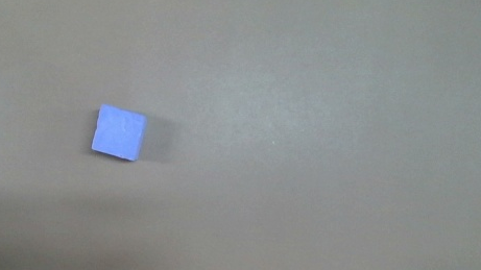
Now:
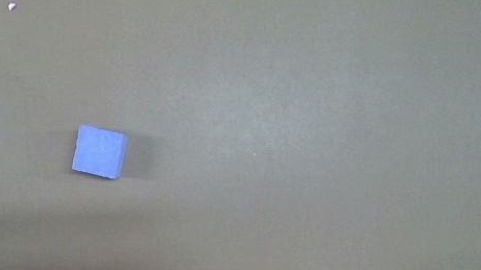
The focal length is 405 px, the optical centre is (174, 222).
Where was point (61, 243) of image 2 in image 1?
[75, 224]
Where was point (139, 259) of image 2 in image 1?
[152, 242]
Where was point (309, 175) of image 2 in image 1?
[327, 166]
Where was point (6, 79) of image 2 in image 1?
[26, 55]
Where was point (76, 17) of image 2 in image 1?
out of view
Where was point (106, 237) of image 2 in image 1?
[121, 219]
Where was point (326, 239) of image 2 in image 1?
[340, 230]
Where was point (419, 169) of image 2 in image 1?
[437, 165]
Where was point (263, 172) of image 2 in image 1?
[281, 161]
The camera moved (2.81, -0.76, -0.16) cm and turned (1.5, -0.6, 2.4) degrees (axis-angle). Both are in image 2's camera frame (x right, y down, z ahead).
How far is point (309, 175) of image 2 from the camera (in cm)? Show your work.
Same point in image 1: (327, 166)
Lens distortion: small
With the camera's turn undone = (327, 166) rotated by (-1.5, 0.6, -2.4) degrees = (329, 170)
Parallax in x = 329 − 309 = 20 px
Pixels from centre = 329 − 174 = 155 px
Depth = (focal length × move right − pixels from centre × move ahead) ÷ parallax = (405 × 2.81 − 155 × (-0.16)) ÷ 20 = (1138.05 − (-24.8)) ÷ 20 = 1162.85 ÷ 20 = 58.1 cm
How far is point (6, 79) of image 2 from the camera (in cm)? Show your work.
Same point in image 1: (26, 55)
Lens distortion: small
With the camera's turn undone = (26, 55) rotated by (-1.5, 0.6, -2.4) degrees = (26, 74)
Parallax in x = 26 − 6 = 20 px
Pixels from centre = 26 − 174 = -148 px
Depth = (focal length × move right − pixels from centre × move ahead) ÷ parallax = (405 × 2.81 − (-148) × (-0.16)) ÷ 20 = (1138.05 − 23.68) ÷ 20 = 1114.37 ÷ 20 = 55.7 cm
